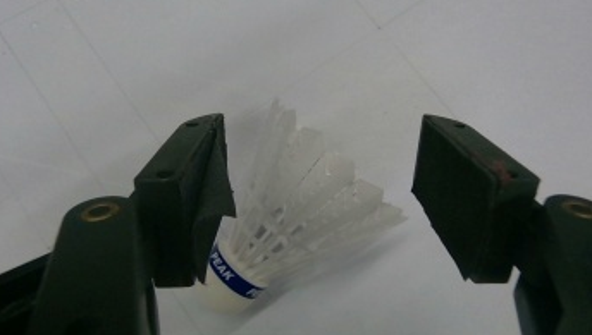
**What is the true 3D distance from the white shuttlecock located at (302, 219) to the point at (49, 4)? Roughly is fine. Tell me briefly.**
Looks like 0.16 metres.

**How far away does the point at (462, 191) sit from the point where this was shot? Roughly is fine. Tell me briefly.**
Maybe 0.09 metres.

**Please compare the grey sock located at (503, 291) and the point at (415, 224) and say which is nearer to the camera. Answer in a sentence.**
No grey sock in view, so I can't say.

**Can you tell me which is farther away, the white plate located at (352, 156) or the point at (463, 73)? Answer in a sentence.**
I don't see any white plate in this image.

